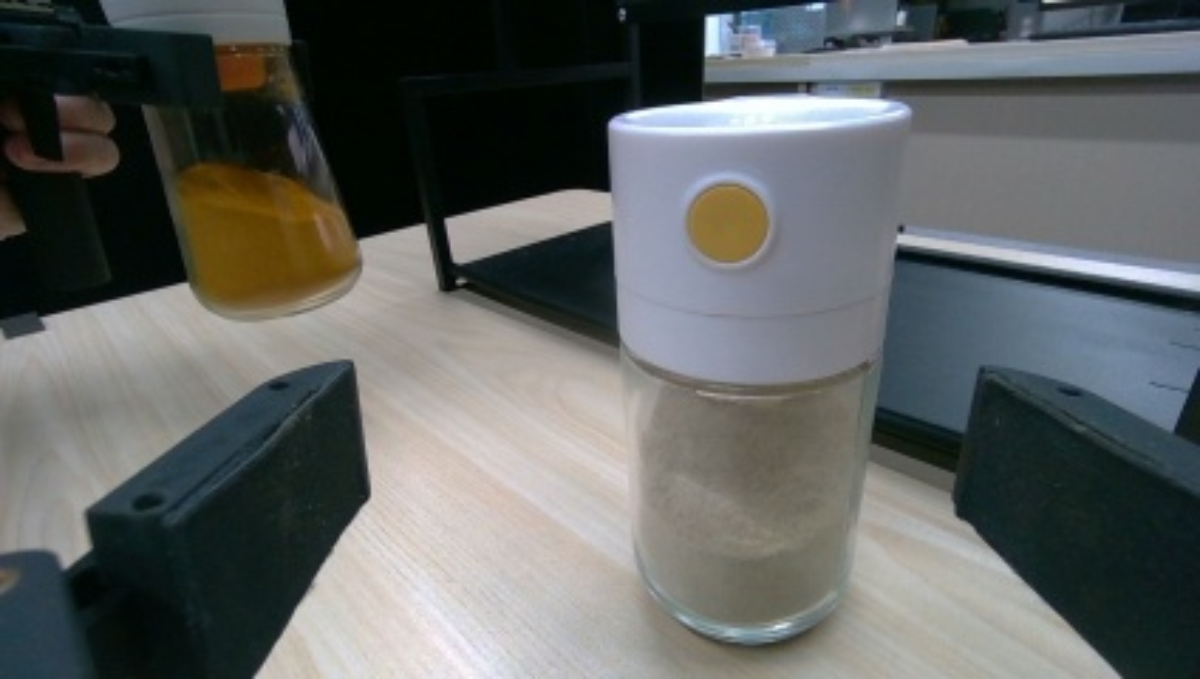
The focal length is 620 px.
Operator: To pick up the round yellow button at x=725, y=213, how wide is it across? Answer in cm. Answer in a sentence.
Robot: The real width of the round yellow button at x=725, y=213 is roughly 1.6 centimeters.
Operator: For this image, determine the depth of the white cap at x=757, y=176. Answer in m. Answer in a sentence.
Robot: The depth of the white cap at x=757, y=176 is 0.117 meters.
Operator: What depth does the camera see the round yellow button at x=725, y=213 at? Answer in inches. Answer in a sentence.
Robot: From the lens, the round yellow button at x=725, y=213 is about 4.8 inches away.
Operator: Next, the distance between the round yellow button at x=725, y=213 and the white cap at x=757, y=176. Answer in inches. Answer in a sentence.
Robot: From the round yellow button at x=725, y=213 to the white cap at x=757, y=176 it is 0.4 inches.
